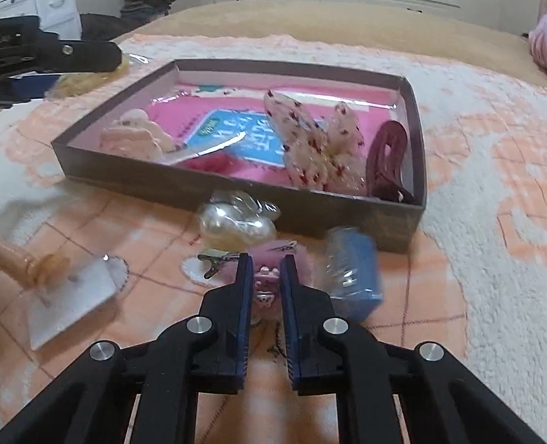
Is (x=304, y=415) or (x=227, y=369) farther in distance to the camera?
(x=304, y=415)

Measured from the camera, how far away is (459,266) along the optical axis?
0.17 metres

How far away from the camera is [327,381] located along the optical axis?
6.7 centimetres

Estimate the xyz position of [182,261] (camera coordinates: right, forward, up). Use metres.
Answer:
(-0.054, 0.183, -0.024)

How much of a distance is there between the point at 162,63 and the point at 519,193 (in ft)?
1.83

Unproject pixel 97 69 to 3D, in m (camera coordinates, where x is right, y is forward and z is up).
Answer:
(-0.100, 0.141, 0.083)

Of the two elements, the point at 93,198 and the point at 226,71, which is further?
the point at 226,71

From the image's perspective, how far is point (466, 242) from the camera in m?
0.18

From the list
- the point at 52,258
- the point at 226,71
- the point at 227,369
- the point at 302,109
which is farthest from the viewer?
the point at 226,71

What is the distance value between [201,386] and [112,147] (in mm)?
236

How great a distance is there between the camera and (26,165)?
26.4cm

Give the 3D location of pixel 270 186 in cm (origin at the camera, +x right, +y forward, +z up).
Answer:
(-0.2, 17.4, 2.0)

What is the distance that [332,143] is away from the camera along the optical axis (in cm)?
21.6

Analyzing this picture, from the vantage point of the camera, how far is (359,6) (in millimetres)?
1141

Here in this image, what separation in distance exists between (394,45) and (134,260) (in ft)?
2.19

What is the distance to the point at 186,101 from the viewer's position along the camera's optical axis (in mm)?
346

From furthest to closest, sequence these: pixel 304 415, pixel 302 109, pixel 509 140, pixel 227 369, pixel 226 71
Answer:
1. pixel 226 71
2. pixel 509 140
3. pixel 302 109
4. pixel 304 415
5. pixel 227 369

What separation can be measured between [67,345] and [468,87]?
21.65 inches

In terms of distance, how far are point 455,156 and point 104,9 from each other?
2.44 meters

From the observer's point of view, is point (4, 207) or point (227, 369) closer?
point (227, 369)

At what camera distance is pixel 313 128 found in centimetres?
22.3

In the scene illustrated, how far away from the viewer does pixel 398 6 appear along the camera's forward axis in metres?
1.92

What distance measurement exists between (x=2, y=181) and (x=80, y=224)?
0.16m
